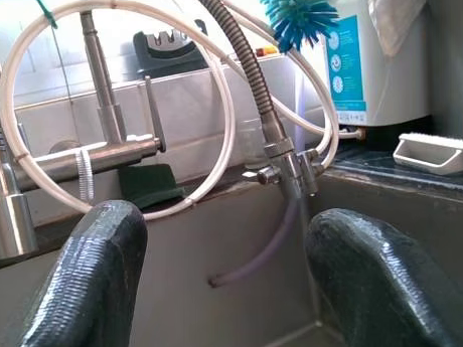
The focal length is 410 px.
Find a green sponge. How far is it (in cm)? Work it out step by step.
Pixel: (147, 185)
Opposite edges: (122, 191), (173, 176)
Size in pixels = sqrt((173 - 122)**2 + (191 - 176)**2) = 53 px
Actual size ~ 6.0 cm
Distance from the camera = focal length * actual size / size in pixels = 410 * 6.0 / 53 = 46.4 cm
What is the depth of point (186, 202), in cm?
41.7
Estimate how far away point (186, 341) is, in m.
0.463
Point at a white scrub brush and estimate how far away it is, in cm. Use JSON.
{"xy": [438, 155], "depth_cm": 35.3}
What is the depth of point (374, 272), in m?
0.072
